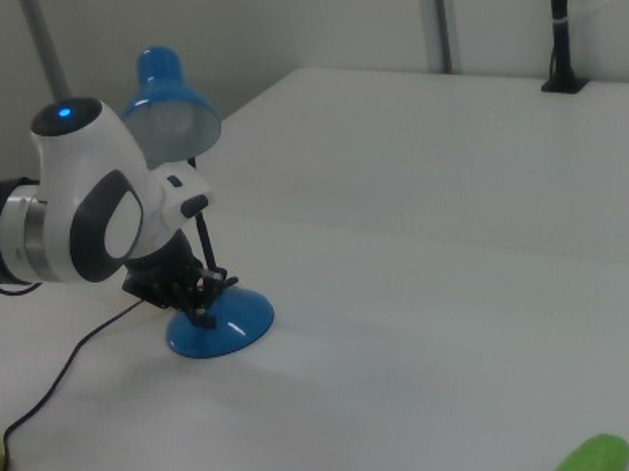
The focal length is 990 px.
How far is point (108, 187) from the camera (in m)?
0.953
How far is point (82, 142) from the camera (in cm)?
94.0
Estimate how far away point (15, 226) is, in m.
0.928
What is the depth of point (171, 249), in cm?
109.7
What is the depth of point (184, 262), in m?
1.122
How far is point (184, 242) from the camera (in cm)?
112.2
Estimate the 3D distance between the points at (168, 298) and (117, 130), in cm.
26.0
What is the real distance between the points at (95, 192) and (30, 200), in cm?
6.1
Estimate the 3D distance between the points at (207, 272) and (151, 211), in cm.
13.2
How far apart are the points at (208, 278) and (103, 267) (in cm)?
21.3
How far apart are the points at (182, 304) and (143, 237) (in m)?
0.165
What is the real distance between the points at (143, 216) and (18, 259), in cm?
14.4
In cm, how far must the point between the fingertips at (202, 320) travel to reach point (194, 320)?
1.9
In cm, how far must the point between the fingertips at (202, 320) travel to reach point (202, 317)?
2.0
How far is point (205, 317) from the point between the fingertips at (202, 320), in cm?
2.2
